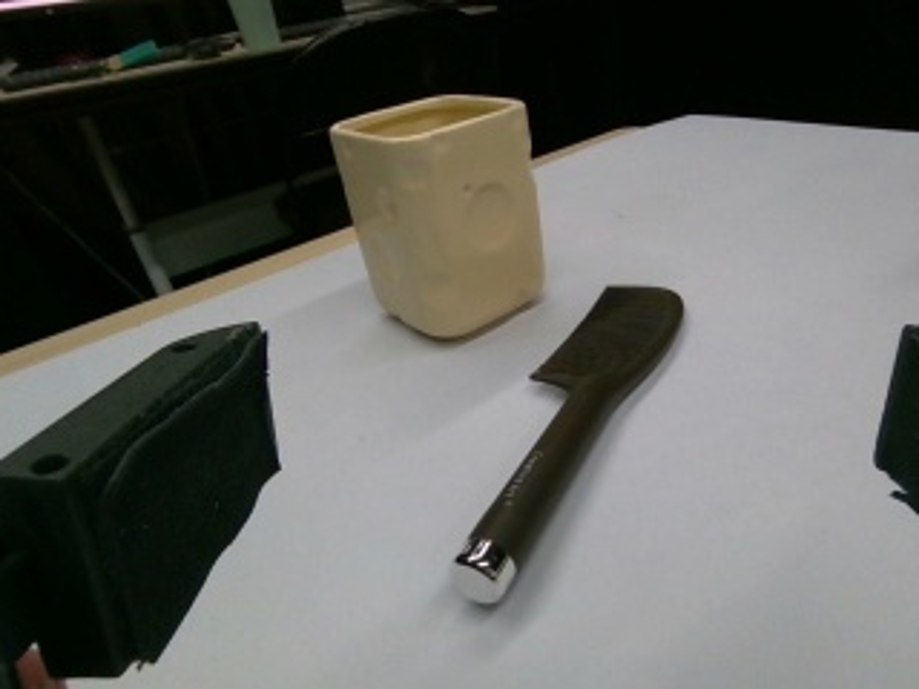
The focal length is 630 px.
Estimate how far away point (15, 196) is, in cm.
144.0
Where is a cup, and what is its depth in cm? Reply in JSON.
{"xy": [432, 153], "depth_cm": 27.8}
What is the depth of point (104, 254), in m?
1.568
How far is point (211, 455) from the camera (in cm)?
7.8
